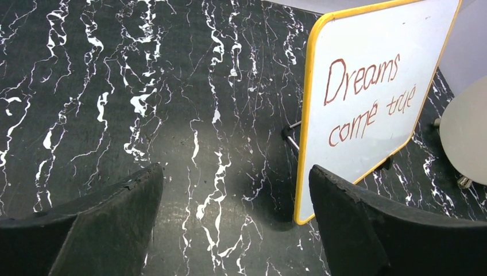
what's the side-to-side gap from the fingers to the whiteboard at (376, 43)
0.161 m right.

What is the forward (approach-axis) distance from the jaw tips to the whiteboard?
About 0.185 m.

